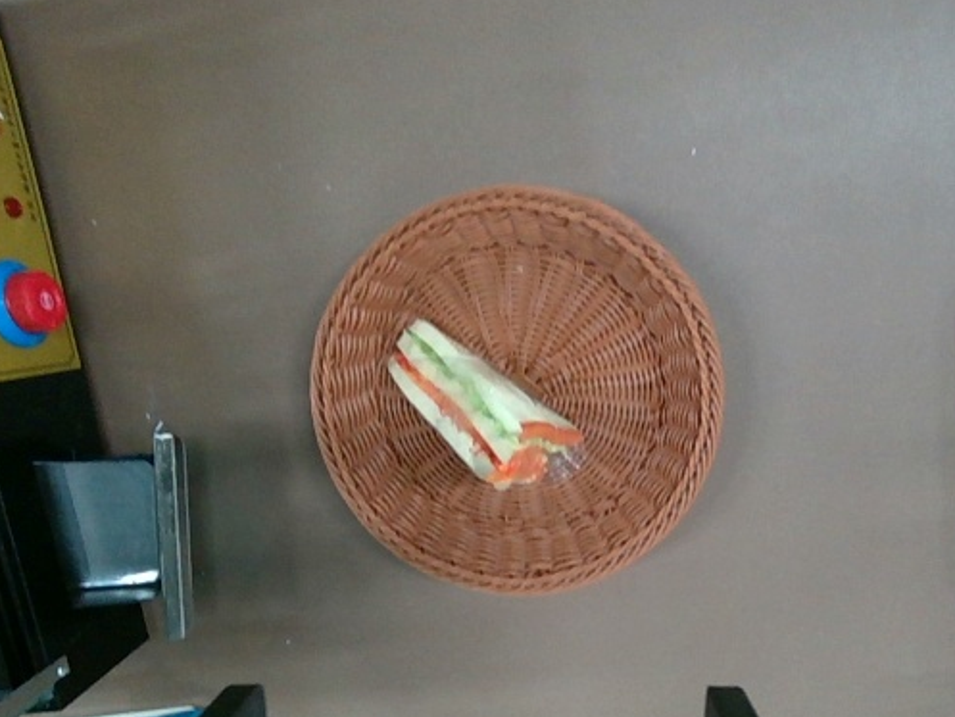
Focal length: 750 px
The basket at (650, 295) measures 29.2 cm across.
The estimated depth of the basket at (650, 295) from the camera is 52.4 cm.
